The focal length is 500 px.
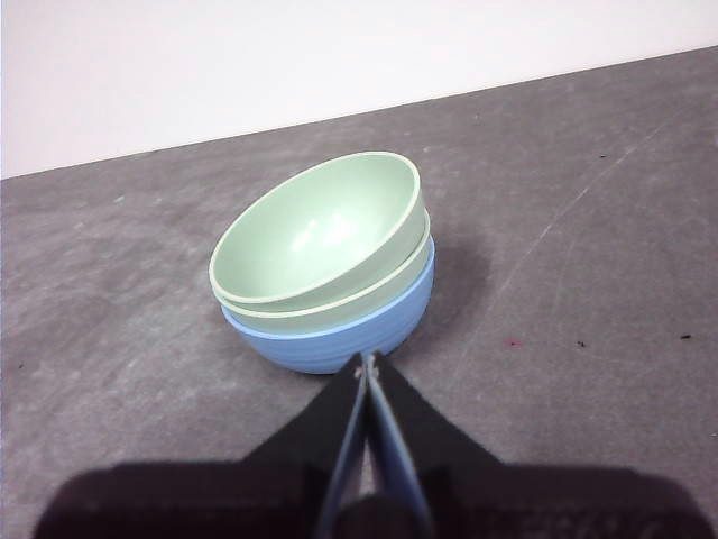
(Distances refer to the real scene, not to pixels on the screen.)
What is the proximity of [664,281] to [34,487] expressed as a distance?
39.3 centimetres

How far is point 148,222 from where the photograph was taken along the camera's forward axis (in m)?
0.60

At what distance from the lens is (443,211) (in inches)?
17.74

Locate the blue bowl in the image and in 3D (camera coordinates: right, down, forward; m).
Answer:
(337,332), at (-0.016, 0.034, 0.259)

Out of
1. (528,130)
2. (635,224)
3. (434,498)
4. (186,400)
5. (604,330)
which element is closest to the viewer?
(434,498)

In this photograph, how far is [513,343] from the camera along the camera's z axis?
30.0 cm

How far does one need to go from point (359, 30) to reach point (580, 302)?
0.53 m

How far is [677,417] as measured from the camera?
0.24 m

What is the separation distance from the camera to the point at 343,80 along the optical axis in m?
0.74

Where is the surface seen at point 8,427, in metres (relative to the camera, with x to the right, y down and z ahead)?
(-0.242, 0.107, 0.340)

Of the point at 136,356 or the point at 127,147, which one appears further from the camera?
the point at 127,147

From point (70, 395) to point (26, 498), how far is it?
0.08 metres

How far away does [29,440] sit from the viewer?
324mm

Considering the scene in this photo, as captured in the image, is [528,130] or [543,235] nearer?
[543,235]

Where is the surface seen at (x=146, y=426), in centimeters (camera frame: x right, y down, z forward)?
(-13.6, 9.8, 31.3)

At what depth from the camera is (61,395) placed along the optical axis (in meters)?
0.36

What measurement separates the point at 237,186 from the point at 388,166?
0.36 meters

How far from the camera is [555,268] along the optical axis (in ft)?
1.14
